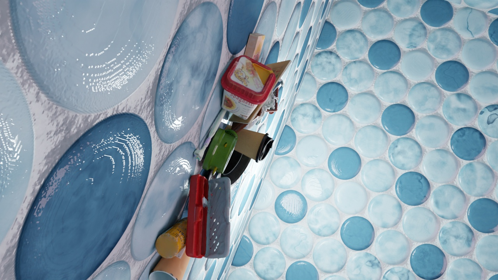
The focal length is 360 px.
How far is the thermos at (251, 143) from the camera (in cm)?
105.9
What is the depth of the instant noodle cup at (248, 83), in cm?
88.5
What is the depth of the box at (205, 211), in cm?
88.0
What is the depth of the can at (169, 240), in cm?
87.0
